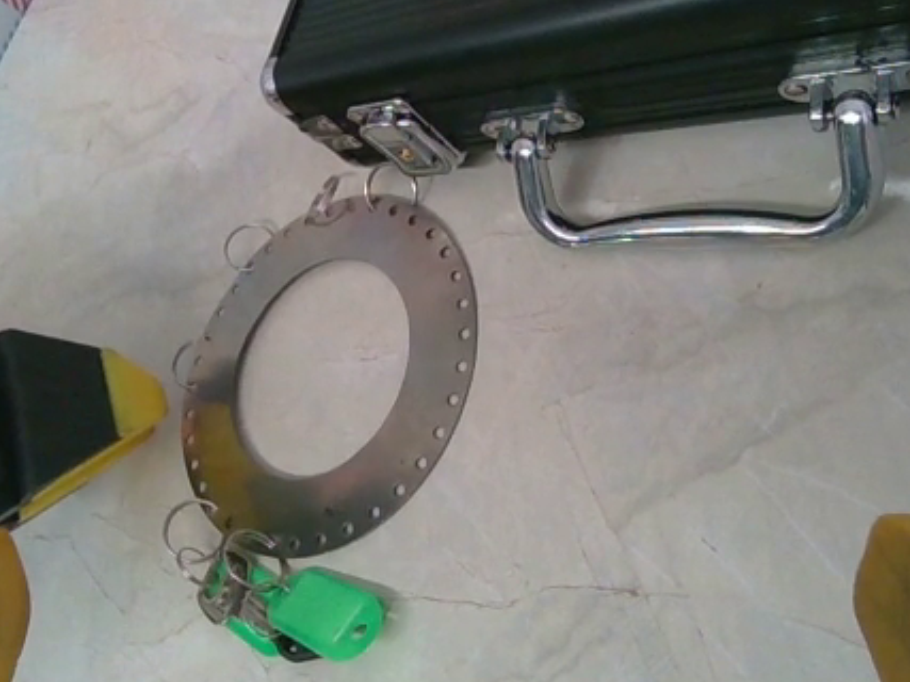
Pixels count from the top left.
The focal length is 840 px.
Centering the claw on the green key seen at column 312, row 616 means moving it 0.037 m to the left and 0.141 m down.
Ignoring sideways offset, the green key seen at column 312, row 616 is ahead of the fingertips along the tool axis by 0.113 m.
